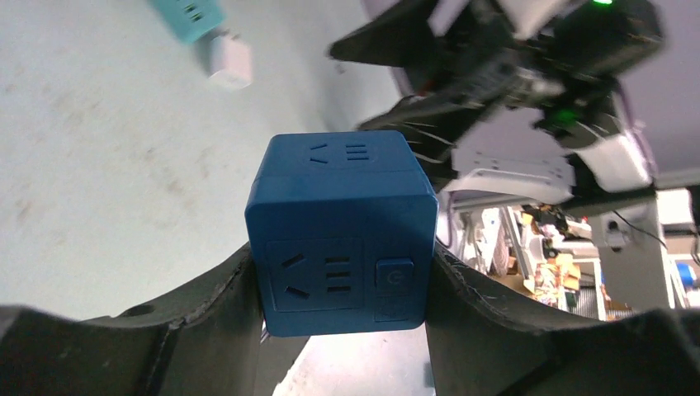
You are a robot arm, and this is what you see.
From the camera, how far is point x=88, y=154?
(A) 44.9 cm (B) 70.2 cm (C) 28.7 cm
(C) 28.7 cm
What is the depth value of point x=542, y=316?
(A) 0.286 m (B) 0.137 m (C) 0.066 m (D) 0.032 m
(C) 0.066 m
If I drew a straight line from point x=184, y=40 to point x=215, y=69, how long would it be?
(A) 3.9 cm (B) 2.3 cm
(A) 3.9 cm
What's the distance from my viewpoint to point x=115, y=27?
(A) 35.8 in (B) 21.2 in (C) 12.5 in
(C) 12.5 in
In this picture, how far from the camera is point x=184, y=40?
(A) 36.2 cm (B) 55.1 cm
(A) 36.2 cm
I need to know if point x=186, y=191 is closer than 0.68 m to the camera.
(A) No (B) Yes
(B) Yes
